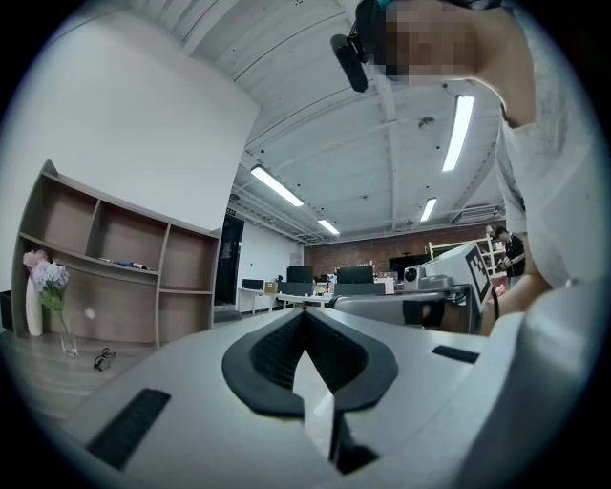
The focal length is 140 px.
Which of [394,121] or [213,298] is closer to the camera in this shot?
[213,298]

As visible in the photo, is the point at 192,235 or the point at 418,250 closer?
the point at 192,235

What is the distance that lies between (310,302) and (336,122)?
3.225 metres

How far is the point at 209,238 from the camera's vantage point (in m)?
0.655

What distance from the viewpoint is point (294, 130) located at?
165.4cm

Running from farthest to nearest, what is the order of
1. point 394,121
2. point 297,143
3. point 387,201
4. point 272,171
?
1. point 387,201
2. point 272,171
3. point 297,143
4. point 394,121

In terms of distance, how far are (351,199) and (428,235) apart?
334.3 centimetres

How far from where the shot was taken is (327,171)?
2438 millimetres

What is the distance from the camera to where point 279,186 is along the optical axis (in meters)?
2.147

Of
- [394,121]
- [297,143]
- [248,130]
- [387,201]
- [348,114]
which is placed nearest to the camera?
[248,130]

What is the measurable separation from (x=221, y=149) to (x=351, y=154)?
1951 millimetres

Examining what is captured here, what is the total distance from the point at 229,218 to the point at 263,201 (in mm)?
1365

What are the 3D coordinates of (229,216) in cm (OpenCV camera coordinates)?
(-212.5, -73.8, 374.5)

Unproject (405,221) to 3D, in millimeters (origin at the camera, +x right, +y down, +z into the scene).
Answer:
(3251, -697, 4104)

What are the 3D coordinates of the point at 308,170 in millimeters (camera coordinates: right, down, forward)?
(66, -1296, 2423)

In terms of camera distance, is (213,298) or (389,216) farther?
(389,216)

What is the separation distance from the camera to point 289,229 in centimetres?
476.3

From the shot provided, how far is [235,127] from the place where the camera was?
93.2cm

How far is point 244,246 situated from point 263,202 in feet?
4.831

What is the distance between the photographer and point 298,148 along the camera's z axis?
1.960 m

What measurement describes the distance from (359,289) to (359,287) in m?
0.045

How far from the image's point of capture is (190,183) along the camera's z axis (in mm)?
651

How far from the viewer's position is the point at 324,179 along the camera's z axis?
2640mm
